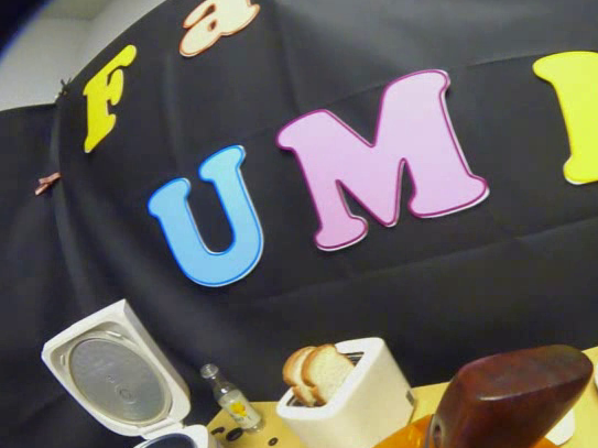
What's the difference between how far the small bottle at pixel <230, 397> is and how far the wooden spoon at pixel <503, 416> is from the camera? Measure in cm. Number only. 62.6
What is the distance between the camera and the surface at <243, 239>? Measure in cm. Number only. 79.8
Are the camera and the surface at <156, 272> separated by more than 160cm? (Y/N) N
Please determine whether the surface at <314, 265> is closer to the camera than the surface at <583, 229>. (Y/N) N
Relative to the surface at <290, 447>, how far back does the surface at <158, 257> sit? Measure in cm. Number only. 31.9
Please estimate how far the wooden spoon at pixel <503, 416> lies from the small bottle at pixel <230, 397>. Measure in cm. Number only. 75.3
how far is the surface at <243, 239> from the surface at <156, 272> in real life
Measure in cm. Number only. 30.8
Estimate the distance between the camera and the surface at <280, 107>. Measure in cm. Number only. 72.7
